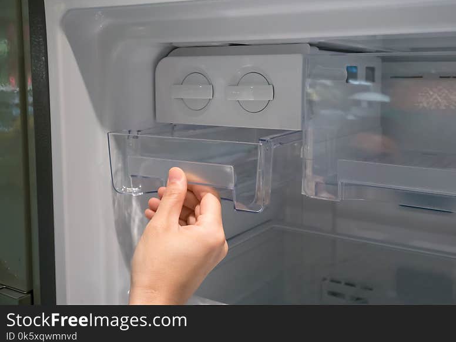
how wide is the round white knob at pixel column 251, row 84, more than 77 mm? (Y/N)

N

